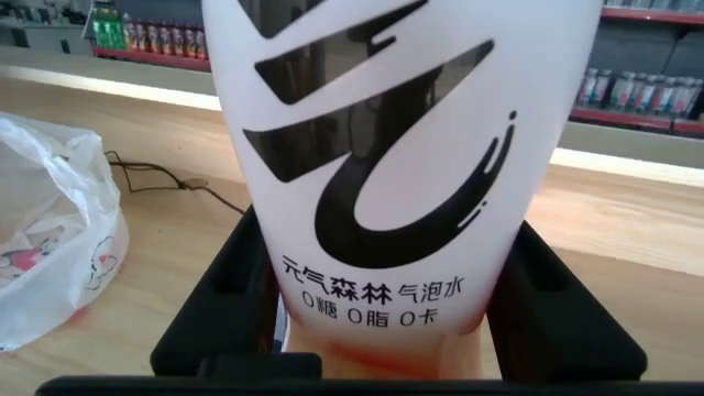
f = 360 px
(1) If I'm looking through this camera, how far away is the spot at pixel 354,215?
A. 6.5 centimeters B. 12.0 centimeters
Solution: A. 6.5 centimeters
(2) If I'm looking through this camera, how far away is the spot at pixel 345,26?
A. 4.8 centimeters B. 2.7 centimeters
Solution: A. 4.8 centimeters
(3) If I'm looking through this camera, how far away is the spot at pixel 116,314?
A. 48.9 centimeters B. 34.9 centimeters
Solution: B. 34.9 centimeters
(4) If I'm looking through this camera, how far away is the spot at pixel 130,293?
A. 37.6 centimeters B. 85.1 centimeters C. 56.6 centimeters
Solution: A. 37.6 centimeters
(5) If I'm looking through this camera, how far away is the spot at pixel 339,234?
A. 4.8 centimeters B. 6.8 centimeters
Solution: B. 6.8 centimeters
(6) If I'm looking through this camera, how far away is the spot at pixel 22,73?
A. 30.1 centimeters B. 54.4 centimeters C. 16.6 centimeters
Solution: B. 54.4 centimeters
